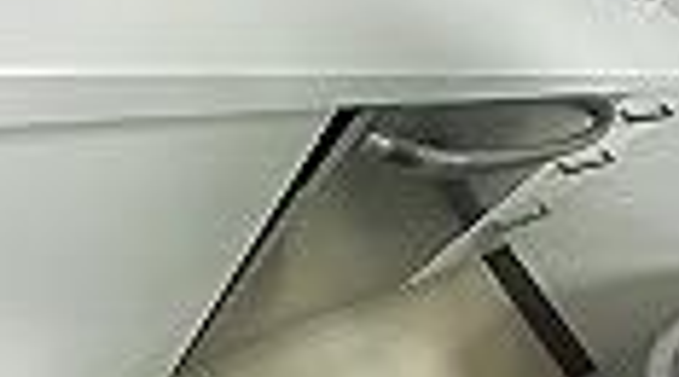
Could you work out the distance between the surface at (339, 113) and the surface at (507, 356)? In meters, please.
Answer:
It comes to 1.280 m.
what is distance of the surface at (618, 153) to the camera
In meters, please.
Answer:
Depth: 1.355 m.
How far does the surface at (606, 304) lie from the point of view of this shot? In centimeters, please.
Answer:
It's 147.3 cm away.
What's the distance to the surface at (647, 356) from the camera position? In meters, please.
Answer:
Roughly 1.154 m from the viewpoint.
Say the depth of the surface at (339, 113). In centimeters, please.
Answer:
I'd estimate 50.9 cm.
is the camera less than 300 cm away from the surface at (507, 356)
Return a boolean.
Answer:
True
